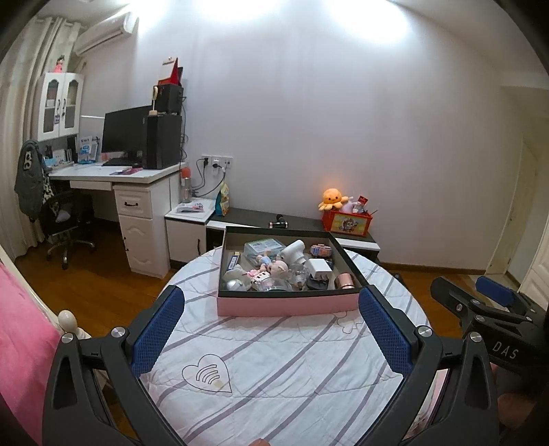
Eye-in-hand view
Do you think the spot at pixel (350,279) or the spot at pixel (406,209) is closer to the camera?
The spot at pixel (350,279)
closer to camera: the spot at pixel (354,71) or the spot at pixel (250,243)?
The spot at pixel (250,243)
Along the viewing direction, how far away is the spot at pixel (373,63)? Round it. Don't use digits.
One hundred twelve centimetres
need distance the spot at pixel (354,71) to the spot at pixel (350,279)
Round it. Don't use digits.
One hundred fifty-five centimetres
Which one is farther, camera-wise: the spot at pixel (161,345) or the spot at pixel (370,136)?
The spot at pixel (370,136)
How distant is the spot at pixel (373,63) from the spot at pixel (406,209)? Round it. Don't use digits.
One hundred twenty-five centimetres
